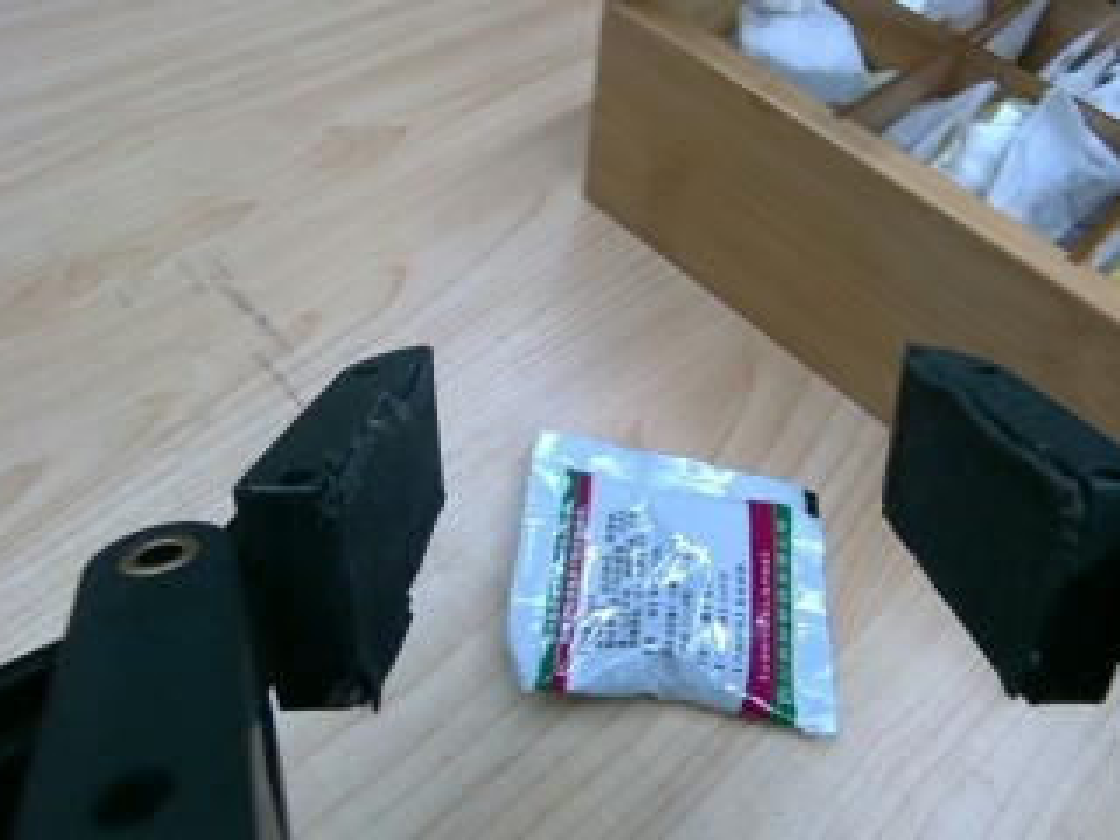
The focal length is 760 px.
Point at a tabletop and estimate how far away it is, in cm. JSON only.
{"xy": [138, 211], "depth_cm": 25.6}
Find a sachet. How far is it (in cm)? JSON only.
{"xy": [677, 582], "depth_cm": 19.0}
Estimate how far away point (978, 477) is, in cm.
8.7
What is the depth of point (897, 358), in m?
0.219
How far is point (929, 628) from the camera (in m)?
0.202
